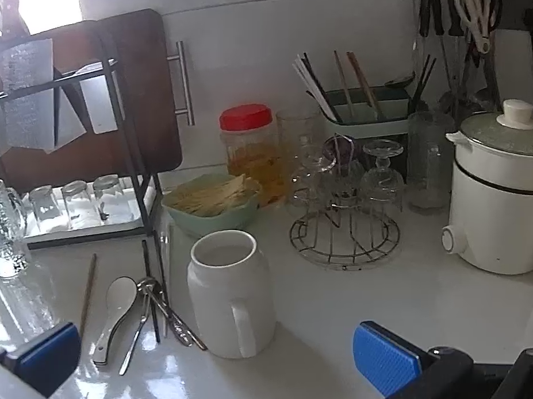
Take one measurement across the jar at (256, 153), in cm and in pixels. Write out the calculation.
Actual size ≈ 9.7 cm
Edge pixels: (227, 160), (279, 149)
Size in pixels = √((279 − 227)² + (160 − 149)²) = 53 px
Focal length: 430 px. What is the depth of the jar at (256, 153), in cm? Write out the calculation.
Distance from the camera = focal length × actual size / size in pixels = 430 × 9.7 / 53 = 78.7 cm
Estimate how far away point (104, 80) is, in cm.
61.8
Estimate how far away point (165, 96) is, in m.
0.74
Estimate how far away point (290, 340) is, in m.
0.48
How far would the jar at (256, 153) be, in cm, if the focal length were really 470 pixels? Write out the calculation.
Distance from the camera = focal length × actual size / size in pixels = 470 × 9.7 / 53 = 86.0 cm
